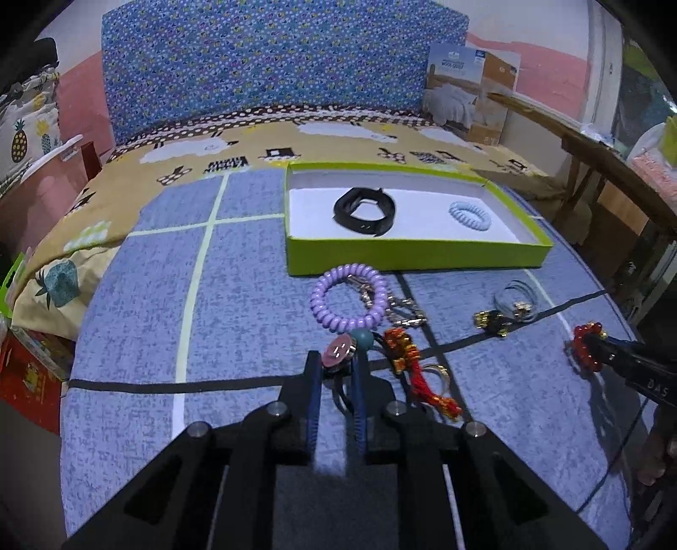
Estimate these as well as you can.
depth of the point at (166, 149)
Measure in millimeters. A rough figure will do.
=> Around 647 mm.
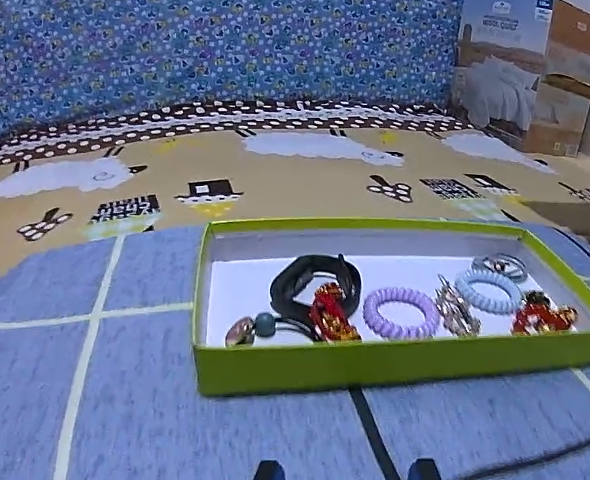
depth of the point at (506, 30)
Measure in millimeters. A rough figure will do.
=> Around 1168 mm.
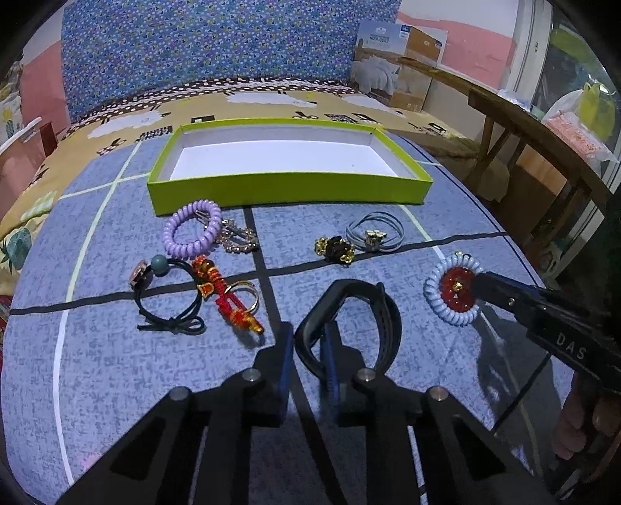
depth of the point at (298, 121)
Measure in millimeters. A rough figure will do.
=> Around 280 mm.
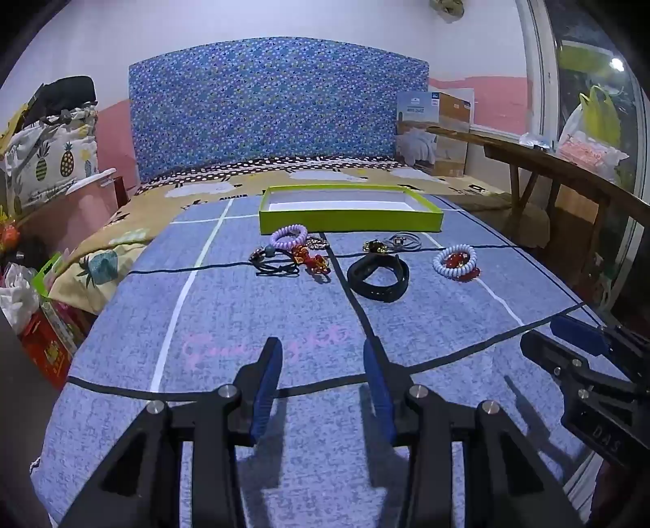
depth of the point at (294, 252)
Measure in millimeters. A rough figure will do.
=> Around 278 mm.
